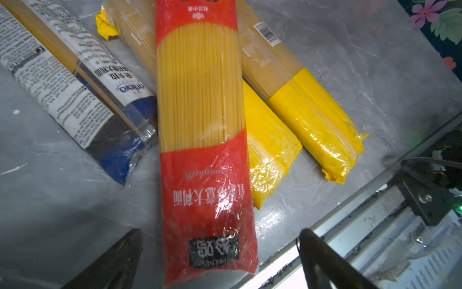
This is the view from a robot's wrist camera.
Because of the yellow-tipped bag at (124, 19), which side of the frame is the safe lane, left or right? Right
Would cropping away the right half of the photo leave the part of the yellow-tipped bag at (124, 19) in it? Yes
